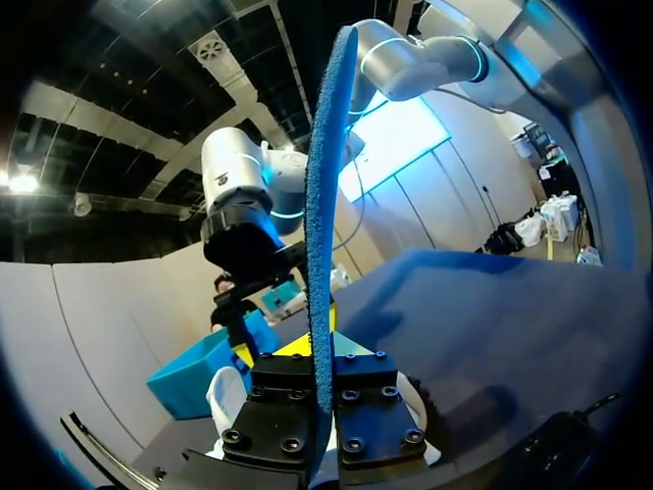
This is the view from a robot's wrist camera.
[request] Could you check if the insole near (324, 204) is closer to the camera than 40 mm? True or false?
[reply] False.
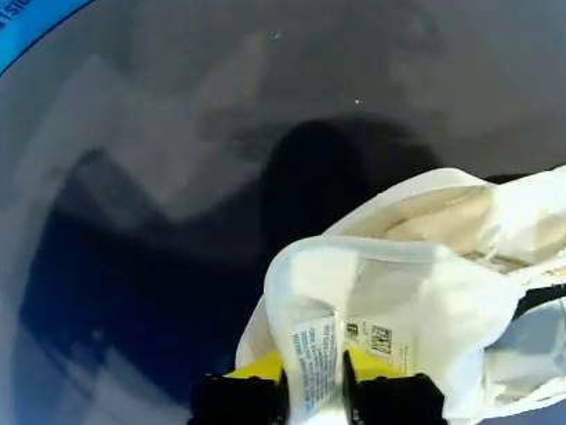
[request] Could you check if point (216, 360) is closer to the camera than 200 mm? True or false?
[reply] True.
